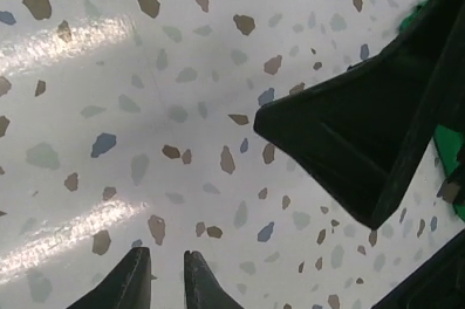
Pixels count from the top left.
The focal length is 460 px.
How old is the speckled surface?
I can't tell its age from a photo.
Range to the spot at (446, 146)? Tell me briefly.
About 17.9 in.
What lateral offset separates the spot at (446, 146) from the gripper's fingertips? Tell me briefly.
Best guess: 10.5 in to the right.
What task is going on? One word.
Unclear
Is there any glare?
Yes, bright streaks on the left
